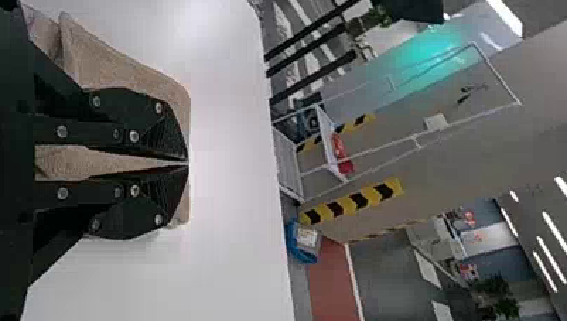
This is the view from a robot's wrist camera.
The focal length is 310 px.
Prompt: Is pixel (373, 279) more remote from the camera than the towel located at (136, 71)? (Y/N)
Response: Y

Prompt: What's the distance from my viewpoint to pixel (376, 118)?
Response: 238 centimeters

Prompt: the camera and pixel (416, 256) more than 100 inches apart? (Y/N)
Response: Y

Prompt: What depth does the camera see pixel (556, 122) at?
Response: 167 centimeters

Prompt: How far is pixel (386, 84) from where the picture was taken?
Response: 238 centimeters

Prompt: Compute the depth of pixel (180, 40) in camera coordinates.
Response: 52 centimeters

